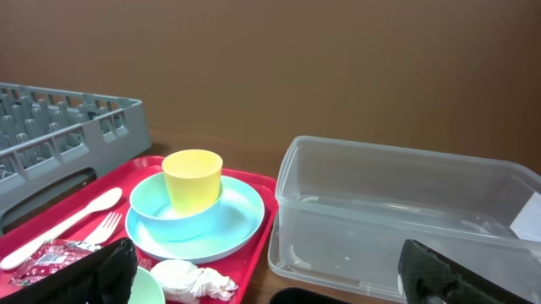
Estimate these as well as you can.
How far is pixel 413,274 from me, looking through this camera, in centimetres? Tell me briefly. 8.7 centimeters or so.
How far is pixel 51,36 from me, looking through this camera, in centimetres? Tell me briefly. 68.4 centimeters or so.
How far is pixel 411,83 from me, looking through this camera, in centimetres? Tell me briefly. 52.5 centimeters or so.
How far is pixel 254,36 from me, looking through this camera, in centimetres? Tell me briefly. 56.2 centimeters or so.
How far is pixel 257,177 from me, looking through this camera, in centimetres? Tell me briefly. 48.3 centimeters or so.
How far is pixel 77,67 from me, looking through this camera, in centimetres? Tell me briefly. 70.3 centimeters or so.
